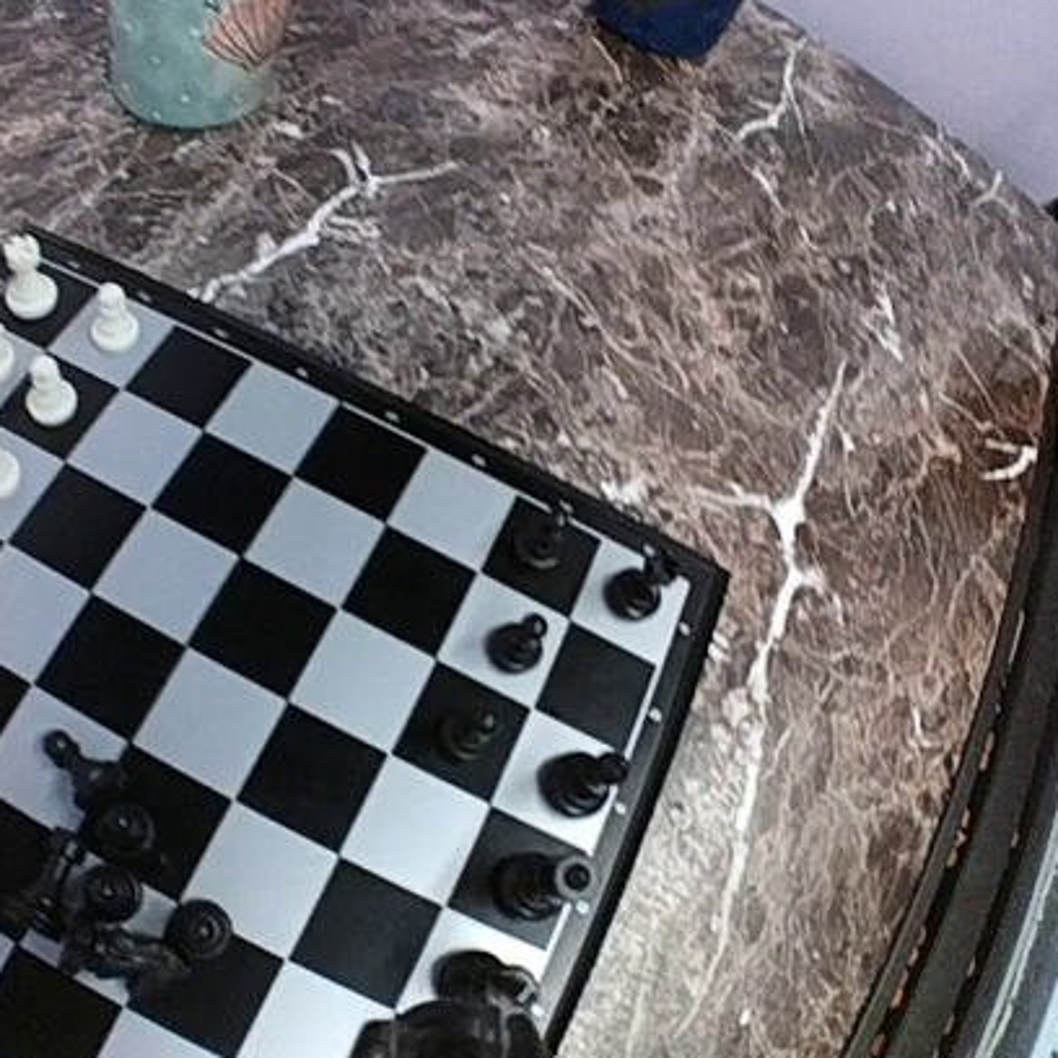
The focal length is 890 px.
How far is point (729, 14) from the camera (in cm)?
41.9
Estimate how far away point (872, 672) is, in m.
0.307
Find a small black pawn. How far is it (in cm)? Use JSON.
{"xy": [634, 589], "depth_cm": 27.0}
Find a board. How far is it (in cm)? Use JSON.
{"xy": [239, 579], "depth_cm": 25.4}
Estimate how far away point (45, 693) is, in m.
0.228
